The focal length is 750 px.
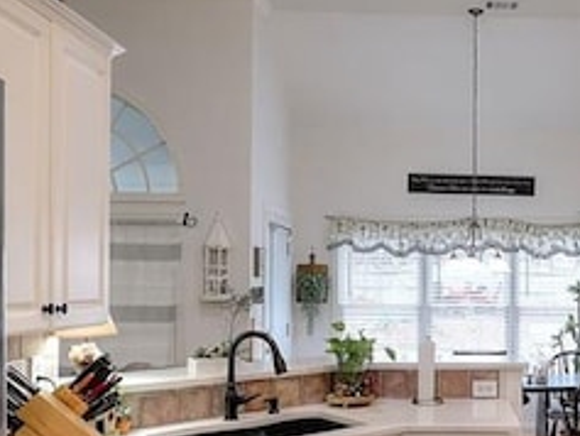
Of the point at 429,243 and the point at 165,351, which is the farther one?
the point at 429,243

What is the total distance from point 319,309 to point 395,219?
113 centimetres

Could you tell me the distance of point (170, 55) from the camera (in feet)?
18.6

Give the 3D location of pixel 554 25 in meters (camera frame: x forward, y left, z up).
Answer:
(5.94, -2.14, 1.57)

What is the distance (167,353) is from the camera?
18.0 ft

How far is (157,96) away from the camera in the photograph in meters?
5.63

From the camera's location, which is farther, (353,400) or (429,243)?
(429,243)

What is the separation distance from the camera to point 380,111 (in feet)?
23.3

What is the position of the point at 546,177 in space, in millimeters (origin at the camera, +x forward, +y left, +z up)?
(6958, -2472, 408)

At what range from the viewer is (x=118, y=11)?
18.9 ft

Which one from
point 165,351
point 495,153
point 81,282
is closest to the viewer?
point 81,282

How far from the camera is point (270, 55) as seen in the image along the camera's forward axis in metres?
6.36

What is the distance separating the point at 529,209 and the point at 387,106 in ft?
5.44

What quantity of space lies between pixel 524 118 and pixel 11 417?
558 centimetres

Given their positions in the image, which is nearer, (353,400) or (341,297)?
(353,400)

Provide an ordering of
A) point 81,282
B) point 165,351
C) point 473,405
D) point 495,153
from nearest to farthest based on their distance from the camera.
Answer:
point 81,282, point 473,405, point 165,351, point 495,153

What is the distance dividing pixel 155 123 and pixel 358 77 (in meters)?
1.96

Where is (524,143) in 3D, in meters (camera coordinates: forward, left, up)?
(7.03, -2.26, 0.74)

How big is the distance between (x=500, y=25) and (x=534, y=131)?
1422 mm

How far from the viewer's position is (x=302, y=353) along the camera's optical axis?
23.5 ft

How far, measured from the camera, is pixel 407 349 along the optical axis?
7202mm

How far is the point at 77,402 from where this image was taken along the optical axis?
264 centimetres

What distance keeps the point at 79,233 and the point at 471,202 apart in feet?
16.6
